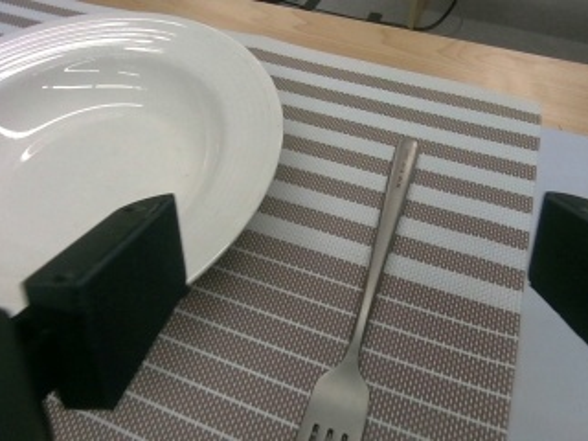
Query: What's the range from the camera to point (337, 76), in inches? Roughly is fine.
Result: 11
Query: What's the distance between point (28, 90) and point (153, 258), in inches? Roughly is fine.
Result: 9
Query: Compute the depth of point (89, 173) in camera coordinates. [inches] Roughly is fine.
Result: 9
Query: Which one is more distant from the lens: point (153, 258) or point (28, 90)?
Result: point (28, 90)
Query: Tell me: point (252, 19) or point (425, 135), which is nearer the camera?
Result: point (425, 135)
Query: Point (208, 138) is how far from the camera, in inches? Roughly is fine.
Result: 9
